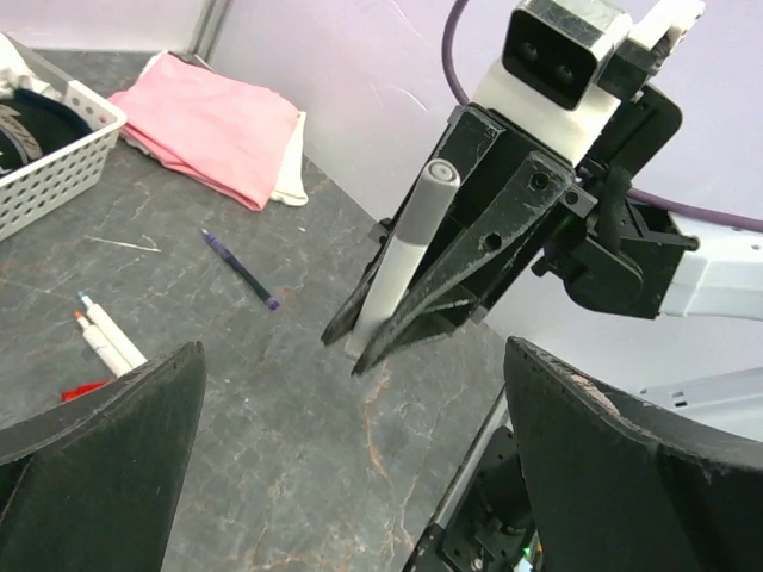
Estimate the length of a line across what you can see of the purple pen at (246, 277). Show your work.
Physical span ≈ 12.2 cm
Endpoints: (201, 229), (276, 308)
Span in the image = √((276 − 201)² + (308 − 229)²) = 109 px
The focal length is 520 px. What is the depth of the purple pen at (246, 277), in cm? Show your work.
Depth = focal length × physical span ÷ span in the image = 520 × 12.2 ÷ 109 = 58.2 cm
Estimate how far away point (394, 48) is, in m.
0.718
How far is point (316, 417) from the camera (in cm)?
48.0
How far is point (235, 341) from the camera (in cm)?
48.9
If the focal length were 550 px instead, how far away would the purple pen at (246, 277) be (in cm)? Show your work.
Depth = focal length × physical span ÷ span in the image = 550 × 12.2 ÷ 109 = 61.6 cm
